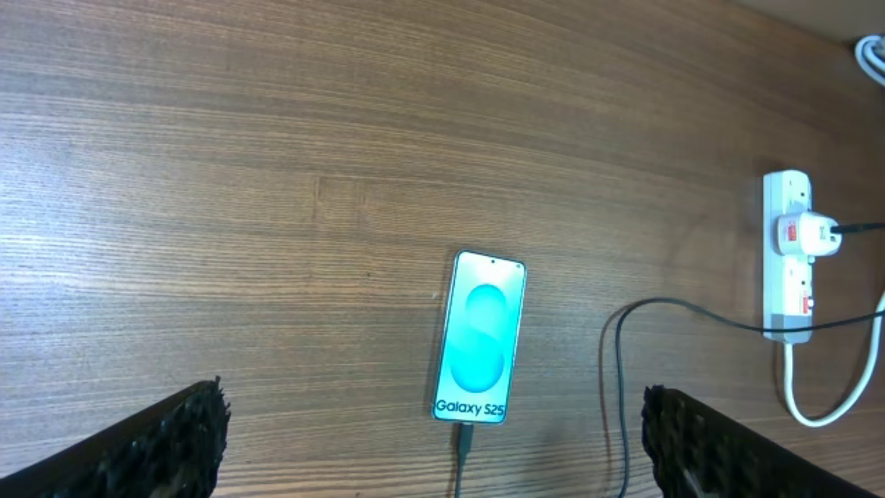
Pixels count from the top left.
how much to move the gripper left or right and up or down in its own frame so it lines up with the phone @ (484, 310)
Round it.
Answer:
4 centimeters to the right, 15 centimeters down
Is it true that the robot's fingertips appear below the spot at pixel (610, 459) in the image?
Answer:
no
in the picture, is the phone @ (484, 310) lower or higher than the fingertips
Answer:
higher
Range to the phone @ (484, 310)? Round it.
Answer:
40 centimeters
